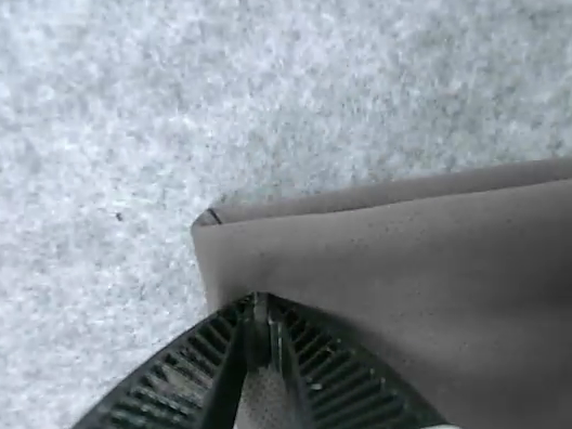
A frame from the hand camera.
### Which object has the greater depth, the point at x=85, y=398 or the point at x=231, y=381?
the point at x=85, y=398

### Which object has the greater depth, the point at x=57, y=428 or the point at x=366, y=47?
the point at x=57, y=428

### Find the distance between the point at x=332, y=217 and the camera.
11.4 cm

